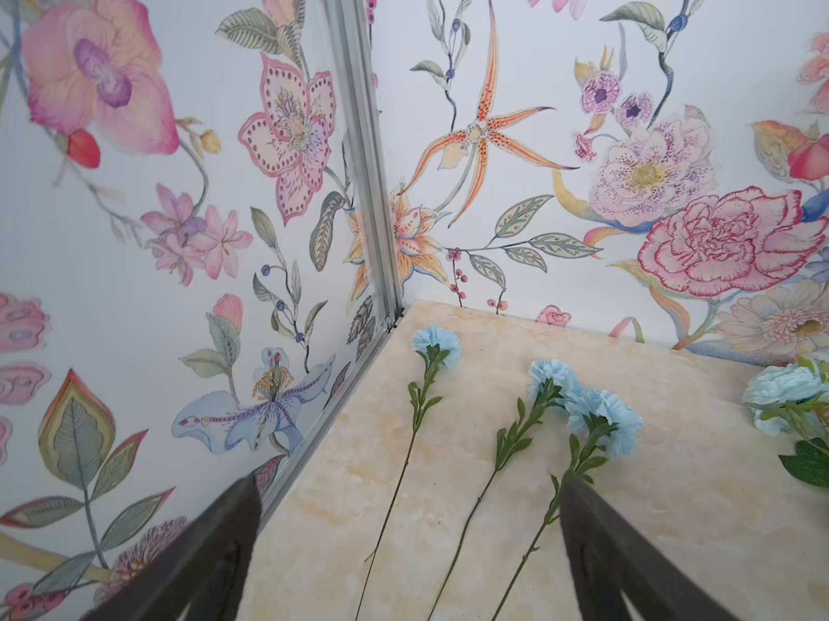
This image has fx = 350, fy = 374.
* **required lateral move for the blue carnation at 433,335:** right
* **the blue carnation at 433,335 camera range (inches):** 18.8
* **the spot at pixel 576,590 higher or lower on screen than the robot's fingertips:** lower
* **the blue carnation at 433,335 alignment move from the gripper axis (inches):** 1.3 right; 6.5 down
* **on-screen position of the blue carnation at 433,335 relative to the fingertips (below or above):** above
